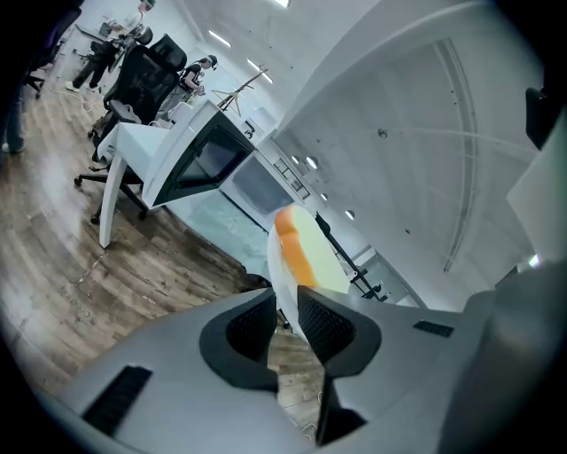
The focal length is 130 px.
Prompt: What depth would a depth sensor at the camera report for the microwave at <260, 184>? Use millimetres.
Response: 570

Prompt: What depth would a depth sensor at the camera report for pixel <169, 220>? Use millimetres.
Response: 1000

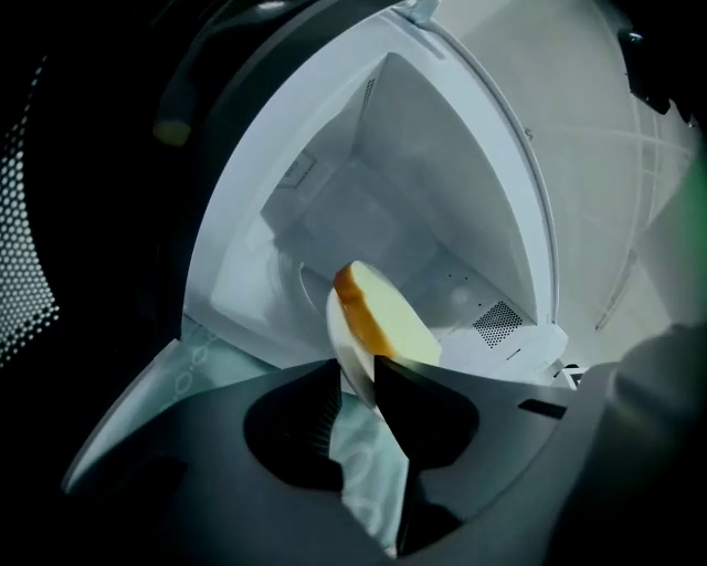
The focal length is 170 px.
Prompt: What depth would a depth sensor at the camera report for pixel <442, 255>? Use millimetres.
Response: 345

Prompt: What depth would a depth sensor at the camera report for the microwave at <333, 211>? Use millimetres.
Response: 313

